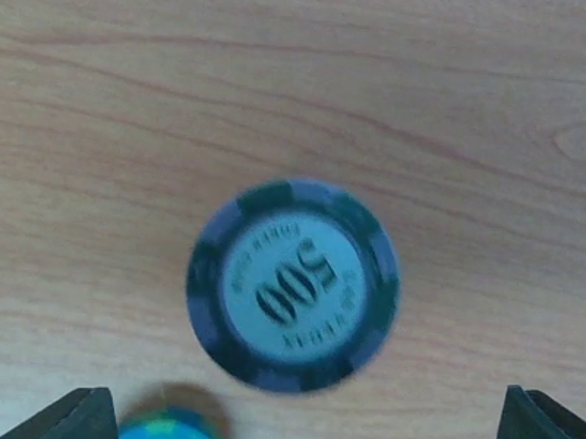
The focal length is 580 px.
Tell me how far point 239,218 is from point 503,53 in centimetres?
12.5

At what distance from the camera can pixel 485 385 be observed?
0.594 ft

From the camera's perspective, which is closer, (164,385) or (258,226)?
(258,226)

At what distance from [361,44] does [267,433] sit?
12.3cm

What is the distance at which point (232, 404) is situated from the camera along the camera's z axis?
17.1 centimetres

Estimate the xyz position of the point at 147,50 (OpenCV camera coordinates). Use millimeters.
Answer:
(-44, -51, 172)

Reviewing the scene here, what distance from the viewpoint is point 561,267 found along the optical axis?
0.186 metres

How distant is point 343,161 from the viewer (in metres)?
0.178

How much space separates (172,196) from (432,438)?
11.0 cm

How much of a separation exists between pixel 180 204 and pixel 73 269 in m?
0.036

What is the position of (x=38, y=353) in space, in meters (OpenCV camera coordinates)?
(-0.073, 0.038, 0.165)

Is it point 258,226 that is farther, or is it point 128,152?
point 128,152

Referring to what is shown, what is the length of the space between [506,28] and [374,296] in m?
0.124

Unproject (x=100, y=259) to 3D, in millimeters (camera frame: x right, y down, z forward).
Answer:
(-56, 12, 168)

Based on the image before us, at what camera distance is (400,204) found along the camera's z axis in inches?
7.08

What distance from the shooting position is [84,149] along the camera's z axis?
0.554 feet

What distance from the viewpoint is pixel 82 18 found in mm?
170

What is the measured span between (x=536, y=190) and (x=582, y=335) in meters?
0.050

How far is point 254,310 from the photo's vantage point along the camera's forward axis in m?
0.104

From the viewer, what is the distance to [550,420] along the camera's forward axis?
0.077 meters
